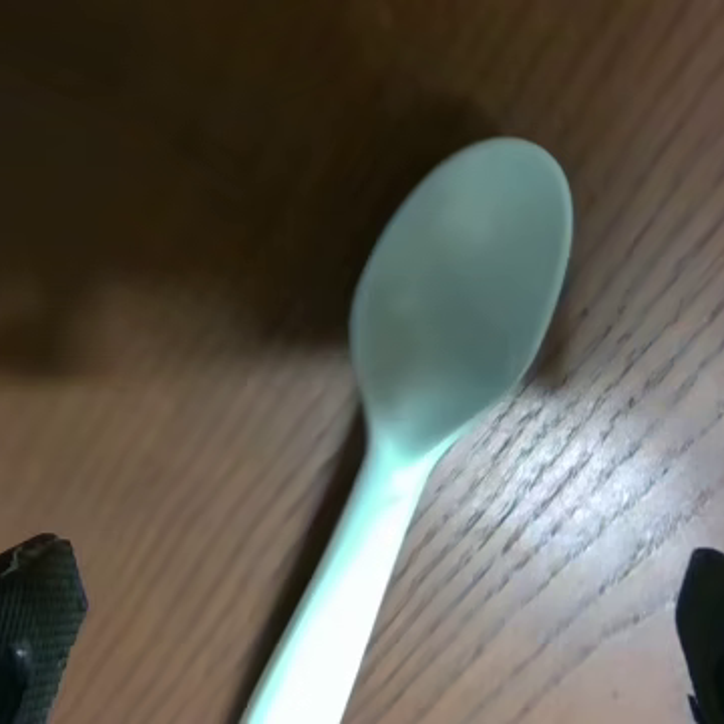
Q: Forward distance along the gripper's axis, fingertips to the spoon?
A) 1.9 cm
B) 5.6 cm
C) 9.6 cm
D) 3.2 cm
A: D
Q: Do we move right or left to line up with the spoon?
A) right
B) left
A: A
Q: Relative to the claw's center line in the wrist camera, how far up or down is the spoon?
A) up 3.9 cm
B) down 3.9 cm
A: A
